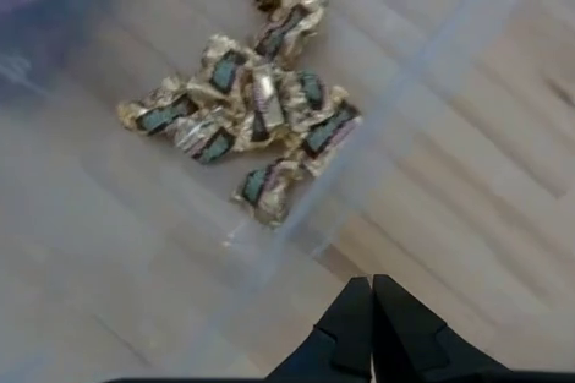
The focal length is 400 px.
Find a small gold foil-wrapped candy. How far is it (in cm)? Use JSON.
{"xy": [262, 193], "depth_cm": 25.6}
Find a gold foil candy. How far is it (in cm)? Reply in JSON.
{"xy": [151, 114], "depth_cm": 26.0}
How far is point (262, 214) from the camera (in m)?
0.256
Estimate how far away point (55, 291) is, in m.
0.263
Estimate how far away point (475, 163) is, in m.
0.250
